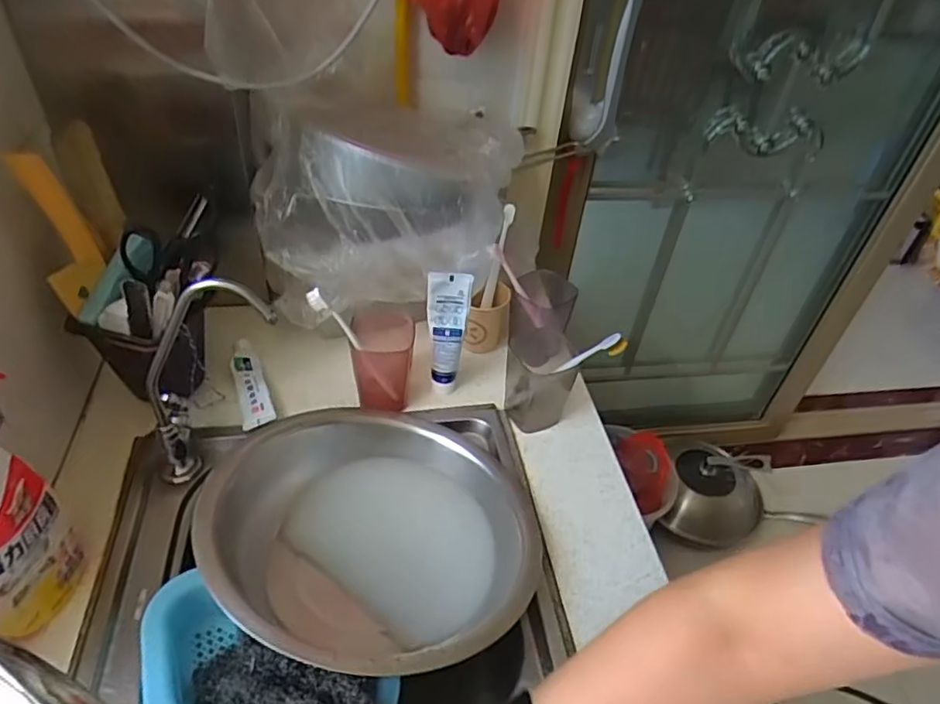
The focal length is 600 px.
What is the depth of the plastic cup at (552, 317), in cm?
79.5
